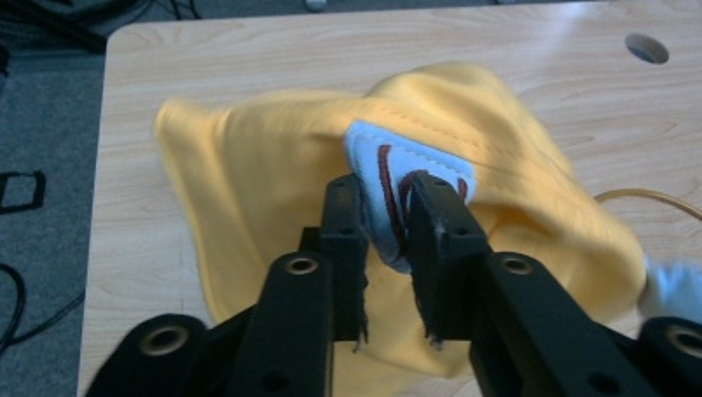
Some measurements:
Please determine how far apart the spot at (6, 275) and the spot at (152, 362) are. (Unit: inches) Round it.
41 in
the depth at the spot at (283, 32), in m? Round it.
0.36 m
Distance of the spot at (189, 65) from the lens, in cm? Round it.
33 cm
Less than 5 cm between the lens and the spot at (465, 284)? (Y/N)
N
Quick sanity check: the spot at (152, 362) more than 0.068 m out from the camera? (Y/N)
N
